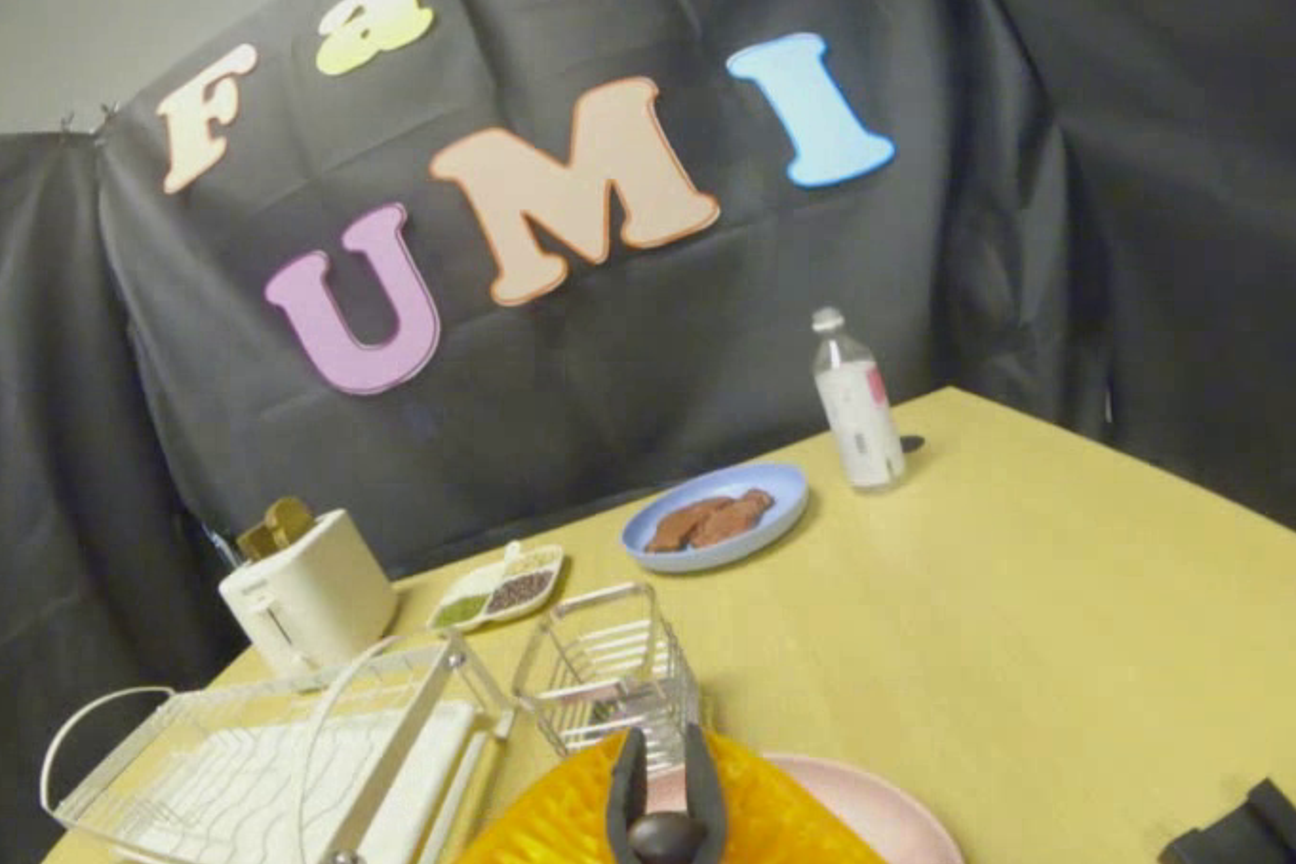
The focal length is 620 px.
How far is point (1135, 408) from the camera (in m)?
0.820
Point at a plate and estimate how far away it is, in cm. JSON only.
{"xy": [779, 480], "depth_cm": 68.3}
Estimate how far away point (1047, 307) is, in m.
0.806
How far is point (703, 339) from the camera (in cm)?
91.1
